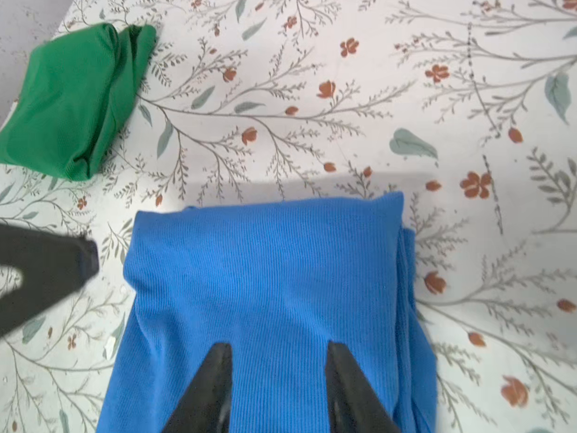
the blue cloth @ column 277, row 279 forward distance from tips along the approach axis (centimetres):
8
